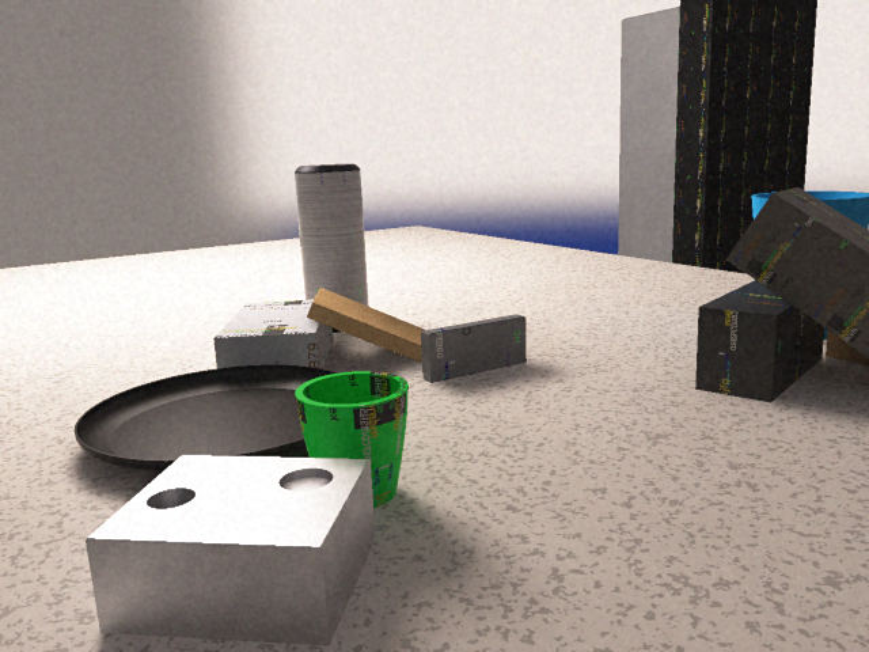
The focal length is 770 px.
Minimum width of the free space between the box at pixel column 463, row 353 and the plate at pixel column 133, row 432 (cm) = 5.4
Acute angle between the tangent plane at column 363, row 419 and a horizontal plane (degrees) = 85
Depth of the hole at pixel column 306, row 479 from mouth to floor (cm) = 0.4
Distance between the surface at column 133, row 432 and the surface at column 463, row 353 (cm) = 20.2
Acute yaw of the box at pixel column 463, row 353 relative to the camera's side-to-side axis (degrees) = 30
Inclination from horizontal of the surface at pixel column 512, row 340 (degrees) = 90
